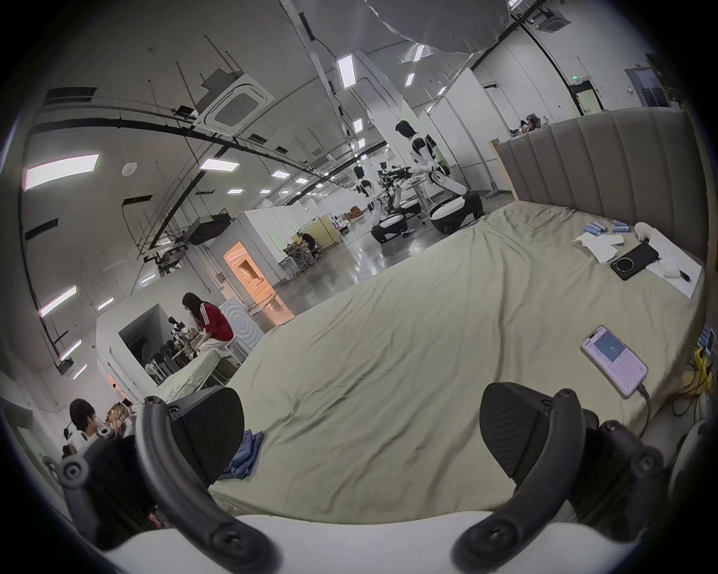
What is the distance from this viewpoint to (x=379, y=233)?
3.98m

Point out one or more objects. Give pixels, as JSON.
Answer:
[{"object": "padded grey headboard", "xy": [602, 156]}, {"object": "dark phone", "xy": [633, 258]}, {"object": "lit phone", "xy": [614, 361]}, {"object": "folded blue cloth", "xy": [242, 452]}]

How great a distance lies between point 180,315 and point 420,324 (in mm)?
7841

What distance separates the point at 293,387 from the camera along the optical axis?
66.6cm

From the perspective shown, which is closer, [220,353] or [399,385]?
[399,385]

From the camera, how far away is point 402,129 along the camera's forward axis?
214.4cm

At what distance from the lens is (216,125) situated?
212.5 centimetres

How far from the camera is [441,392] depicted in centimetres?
36.6

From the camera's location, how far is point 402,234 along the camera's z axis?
363.6 cm

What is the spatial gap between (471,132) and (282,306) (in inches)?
204.71

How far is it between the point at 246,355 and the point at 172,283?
20.142 ft

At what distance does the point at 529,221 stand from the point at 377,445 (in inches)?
38.10

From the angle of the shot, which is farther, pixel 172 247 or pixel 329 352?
pixel 172 247

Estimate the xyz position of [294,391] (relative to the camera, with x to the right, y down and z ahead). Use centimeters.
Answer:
(-21.5, 35.1, 63.9)

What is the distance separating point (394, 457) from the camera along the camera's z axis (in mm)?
293

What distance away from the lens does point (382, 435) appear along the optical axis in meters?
0.35

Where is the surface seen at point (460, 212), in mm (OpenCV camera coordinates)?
(1214, -893, 2263)

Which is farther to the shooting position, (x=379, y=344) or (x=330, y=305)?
(x=330, y=305)
